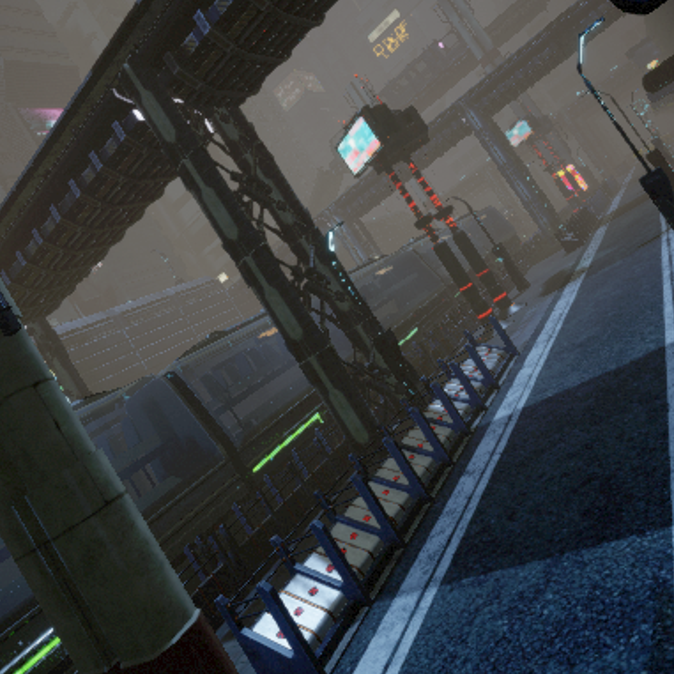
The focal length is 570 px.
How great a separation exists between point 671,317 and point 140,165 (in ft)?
45.1

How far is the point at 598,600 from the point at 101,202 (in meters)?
16.0

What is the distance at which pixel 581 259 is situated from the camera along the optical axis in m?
25.2

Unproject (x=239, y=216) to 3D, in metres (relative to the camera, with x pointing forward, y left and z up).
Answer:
(13.85, 2.45, 3.04)

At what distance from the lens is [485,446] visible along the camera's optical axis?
1068 cm

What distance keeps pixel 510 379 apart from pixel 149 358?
34.6 metres

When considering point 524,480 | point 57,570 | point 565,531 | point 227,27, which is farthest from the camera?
point 227,27

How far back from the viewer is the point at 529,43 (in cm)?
3548

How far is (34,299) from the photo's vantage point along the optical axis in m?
20.9

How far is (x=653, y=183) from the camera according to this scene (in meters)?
11.3

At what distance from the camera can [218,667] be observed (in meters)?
7.31

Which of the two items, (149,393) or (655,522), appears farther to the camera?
(149,393)

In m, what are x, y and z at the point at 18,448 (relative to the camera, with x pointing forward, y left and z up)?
(7.20, 3.99, -1.36)

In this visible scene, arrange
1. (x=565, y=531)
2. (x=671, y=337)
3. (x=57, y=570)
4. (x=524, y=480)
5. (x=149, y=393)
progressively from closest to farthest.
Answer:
(x=565, y=531), (x=57, y=570), (x=524, y=480), (x=671, y=337), (x=149, y=393)

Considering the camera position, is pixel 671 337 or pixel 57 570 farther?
pixel 671 337

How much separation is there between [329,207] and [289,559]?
4038 cm

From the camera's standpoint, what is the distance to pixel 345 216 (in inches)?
1913

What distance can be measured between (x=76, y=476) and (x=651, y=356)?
9056mm

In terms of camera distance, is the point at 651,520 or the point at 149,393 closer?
the point at 651,520

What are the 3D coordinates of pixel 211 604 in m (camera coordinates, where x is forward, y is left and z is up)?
(10.60, 2.26, -4.70)

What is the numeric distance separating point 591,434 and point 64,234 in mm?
16084

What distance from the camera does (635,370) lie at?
31.6ft

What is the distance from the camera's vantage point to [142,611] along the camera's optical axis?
704 cm
